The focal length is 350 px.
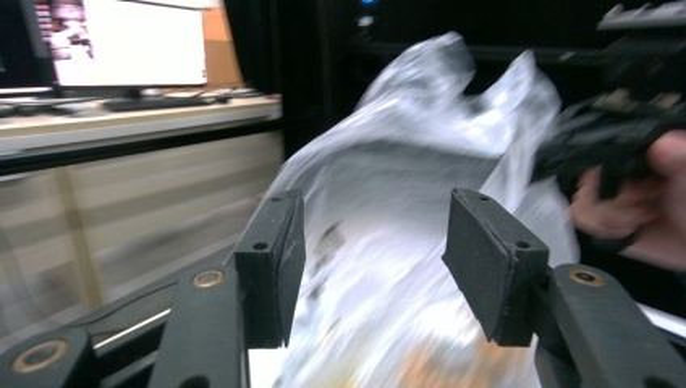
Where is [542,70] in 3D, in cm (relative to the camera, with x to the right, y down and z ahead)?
(65.6, -40.8, 114.6)

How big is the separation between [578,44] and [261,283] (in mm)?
1356

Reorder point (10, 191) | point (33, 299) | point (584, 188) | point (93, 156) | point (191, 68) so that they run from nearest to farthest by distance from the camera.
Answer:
point (584, 188) < point (93, 156) < point (10, 191) < point (33, 299) < point (191, 68)

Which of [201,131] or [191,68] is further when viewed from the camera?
[191,68]

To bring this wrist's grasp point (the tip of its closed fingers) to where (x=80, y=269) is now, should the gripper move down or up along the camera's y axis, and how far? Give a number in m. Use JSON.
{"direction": "down", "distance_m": 0.275}

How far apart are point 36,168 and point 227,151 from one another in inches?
35.78

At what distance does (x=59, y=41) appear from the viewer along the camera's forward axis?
1.323 metres

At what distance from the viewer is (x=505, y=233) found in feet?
0.253

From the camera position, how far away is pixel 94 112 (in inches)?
52.54

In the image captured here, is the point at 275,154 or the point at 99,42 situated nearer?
the point at 99,42

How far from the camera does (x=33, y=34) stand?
127.5cm

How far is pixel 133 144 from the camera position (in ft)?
3.175

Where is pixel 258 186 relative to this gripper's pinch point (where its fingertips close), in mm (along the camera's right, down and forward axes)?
(-471, -49, 1793)

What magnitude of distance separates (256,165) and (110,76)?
2.418 feet

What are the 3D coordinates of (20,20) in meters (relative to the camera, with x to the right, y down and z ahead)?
(-1.162, -0.627, 1.260)

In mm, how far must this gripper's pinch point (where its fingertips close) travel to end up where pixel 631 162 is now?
187

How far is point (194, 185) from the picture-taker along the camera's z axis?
160.0 centimetres

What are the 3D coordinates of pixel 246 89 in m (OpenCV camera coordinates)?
(-0.601, -0.652, 2.182)

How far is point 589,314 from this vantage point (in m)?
0.056

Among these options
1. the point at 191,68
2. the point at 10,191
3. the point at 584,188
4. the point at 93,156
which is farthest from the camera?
the point at 191,68

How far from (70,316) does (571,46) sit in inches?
79.89

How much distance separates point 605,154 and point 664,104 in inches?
1.97

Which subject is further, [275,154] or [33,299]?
[275,154]

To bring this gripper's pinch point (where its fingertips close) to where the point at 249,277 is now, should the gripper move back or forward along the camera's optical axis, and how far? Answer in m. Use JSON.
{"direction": "back", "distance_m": 0.040}

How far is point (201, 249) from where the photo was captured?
180.5 cm

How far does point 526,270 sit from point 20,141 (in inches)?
54.66

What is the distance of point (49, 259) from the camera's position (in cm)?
121.8
